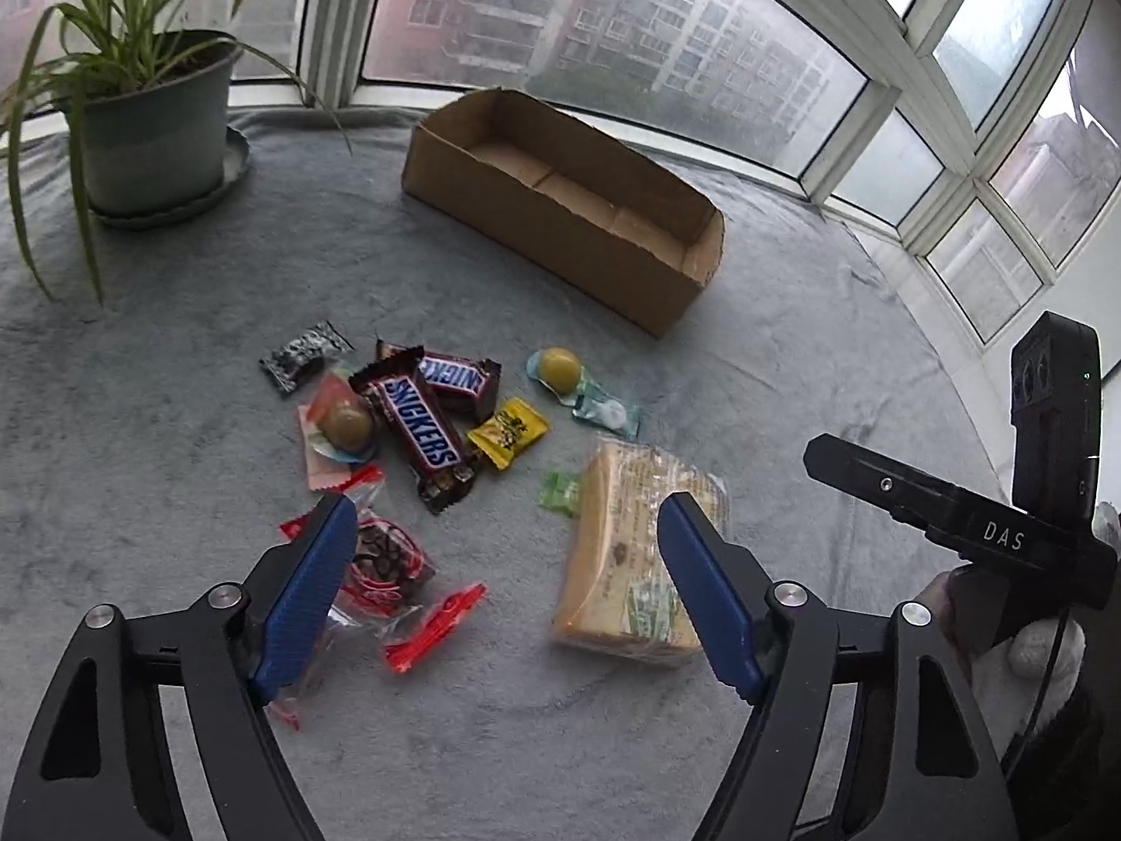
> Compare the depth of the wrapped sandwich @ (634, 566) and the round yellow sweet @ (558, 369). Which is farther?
the round yellow sweet
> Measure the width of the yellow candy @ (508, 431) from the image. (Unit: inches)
1.0 in
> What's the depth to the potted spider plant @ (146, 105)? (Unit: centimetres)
19.0 cm
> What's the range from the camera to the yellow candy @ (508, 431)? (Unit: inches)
10.2 in
